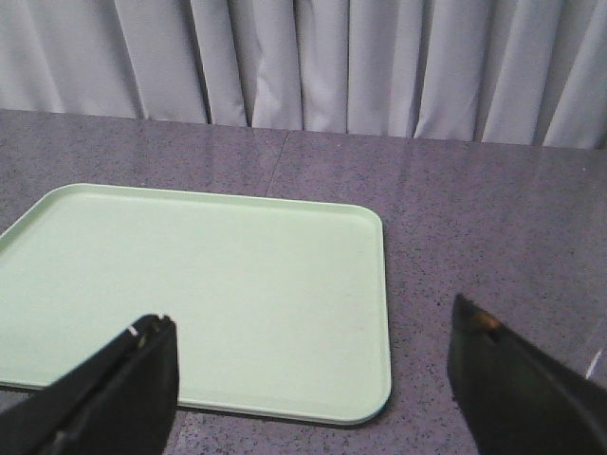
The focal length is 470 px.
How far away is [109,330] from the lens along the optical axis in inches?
14.96

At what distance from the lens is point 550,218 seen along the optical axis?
538 millimetres

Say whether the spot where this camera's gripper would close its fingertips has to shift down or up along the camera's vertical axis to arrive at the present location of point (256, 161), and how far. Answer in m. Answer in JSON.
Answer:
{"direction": "up", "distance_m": 0.107}

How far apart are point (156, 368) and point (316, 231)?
0.399 m

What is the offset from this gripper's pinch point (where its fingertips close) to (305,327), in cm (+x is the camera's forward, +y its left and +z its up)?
(27.0, -0.1, -6.0)

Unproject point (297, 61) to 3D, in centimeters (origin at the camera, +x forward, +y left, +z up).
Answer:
(68.7, 0.5, 22.8)

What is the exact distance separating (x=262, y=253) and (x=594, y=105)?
20.67 inches

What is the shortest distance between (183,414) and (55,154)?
18.57 inches

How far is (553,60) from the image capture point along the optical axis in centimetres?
63.9

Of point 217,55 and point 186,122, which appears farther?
point 186,122

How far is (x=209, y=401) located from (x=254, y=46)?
0.524 metres

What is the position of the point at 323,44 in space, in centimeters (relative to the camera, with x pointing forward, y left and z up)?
(66.1, -3.3, 24.3)

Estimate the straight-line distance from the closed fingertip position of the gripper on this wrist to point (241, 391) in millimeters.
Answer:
241

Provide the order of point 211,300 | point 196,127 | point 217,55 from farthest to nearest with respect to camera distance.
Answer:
point 196,127 > point 217,55 > point 211,300

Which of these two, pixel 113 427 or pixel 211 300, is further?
pixel 211 300

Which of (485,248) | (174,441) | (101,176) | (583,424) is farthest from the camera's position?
(101,176)

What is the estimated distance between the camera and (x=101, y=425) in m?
0.079

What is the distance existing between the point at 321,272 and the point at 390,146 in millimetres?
315

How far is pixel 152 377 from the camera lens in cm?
10.0

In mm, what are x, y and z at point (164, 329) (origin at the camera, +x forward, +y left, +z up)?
(107, 31, -26)

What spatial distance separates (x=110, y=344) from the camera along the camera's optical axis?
0.096 meters

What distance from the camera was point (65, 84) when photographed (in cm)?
74.8

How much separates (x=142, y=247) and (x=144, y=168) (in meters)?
0.186

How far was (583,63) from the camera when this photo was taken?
62.3 cm

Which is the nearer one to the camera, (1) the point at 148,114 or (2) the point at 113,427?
(2) the point at 113,427

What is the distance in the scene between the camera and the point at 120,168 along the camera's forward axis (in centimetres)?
61.7

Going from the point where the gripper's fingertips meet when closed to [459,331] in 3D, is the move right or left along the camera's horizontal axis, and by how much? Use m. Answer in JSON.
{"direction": "right", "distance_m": 0.033}
